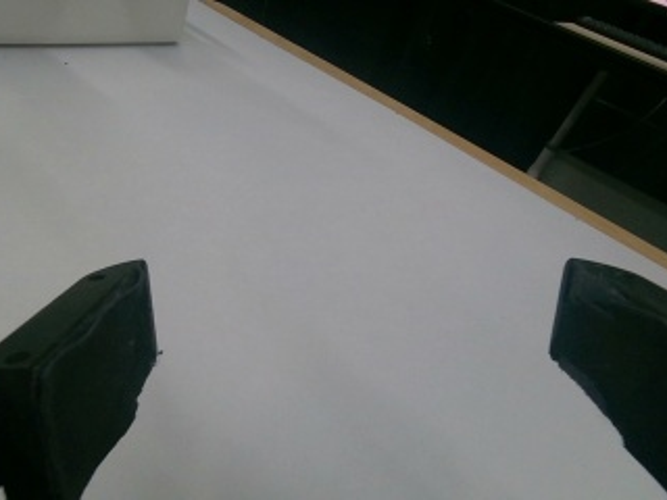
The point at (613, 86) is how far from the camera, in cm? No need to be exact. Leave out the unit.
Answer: 150
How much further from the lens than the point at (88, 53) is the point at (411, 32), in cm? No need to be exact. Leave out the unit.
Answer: 112
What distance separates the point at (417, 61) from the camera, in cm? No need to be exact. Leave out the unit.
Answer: 155
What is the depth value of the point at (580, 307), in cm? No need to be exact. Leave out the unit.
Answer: 9
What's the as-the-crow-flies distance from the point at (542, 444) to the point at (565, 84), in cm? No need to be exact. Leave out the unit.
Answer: 181
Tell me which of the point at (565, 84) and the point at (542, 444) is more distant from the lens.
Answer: point at (565, 84)
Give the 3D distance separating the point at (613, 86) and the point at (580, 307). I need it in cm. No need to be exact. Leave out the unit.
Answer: 173
